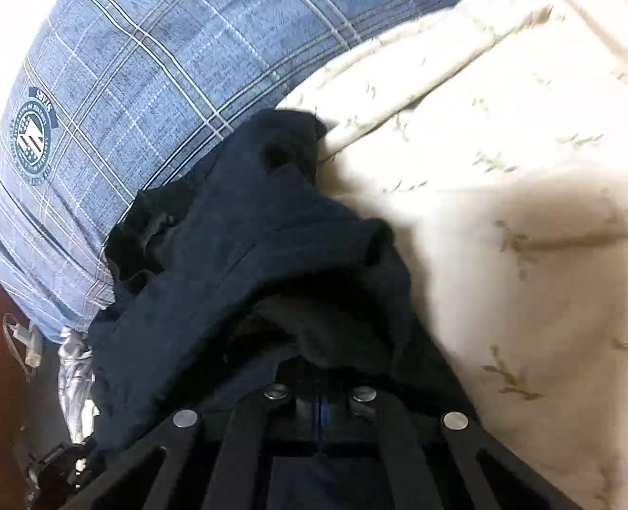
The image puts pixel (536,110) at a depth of 4.4 in.
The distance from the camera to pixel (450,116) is 6.0 in.
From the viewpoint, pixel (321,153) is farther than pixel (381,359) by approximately 4.2 in.
